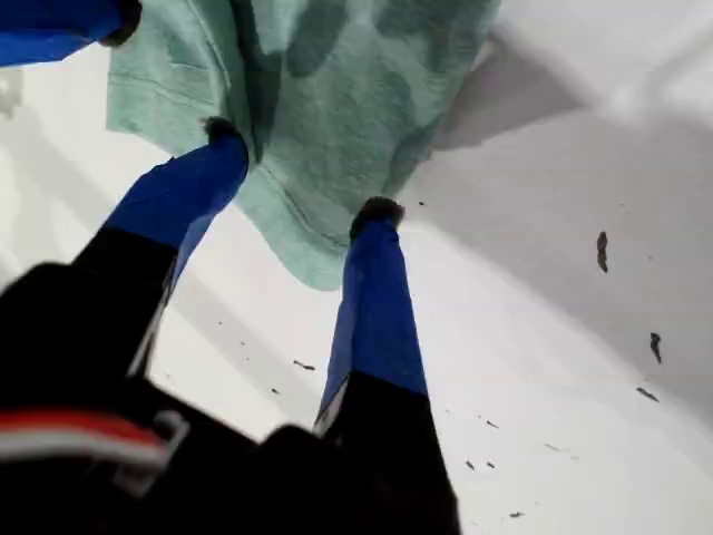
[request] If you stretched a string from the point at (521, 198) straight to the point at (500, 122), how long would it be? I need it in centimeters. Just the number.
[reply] 2.2
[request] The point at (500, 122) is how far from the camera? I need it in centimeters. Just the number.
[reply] 14.2
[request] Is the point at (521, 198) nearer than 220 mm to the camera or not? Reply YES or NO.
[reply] YES
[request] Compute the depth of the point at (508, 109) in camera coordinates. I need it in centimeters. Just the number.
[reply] 13.9
